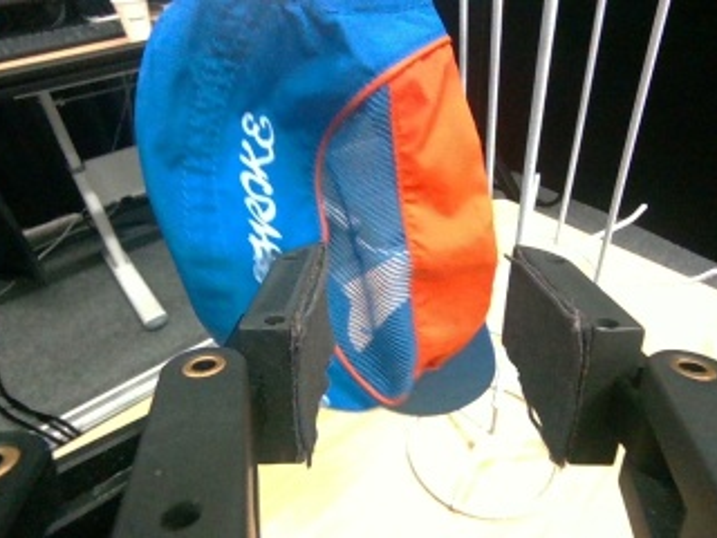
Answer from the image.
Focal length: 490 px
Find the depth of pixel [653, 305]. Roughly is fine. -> 56 cm
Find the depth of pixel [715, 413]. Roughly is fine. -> 6 cm
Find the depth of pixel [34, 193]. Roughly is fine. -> 182 cm
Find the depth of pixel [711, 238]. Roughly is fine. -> 128 cm
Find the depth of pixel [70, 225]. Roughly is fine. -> 191 cm
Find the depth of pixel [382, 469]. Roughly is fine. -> 43 cm
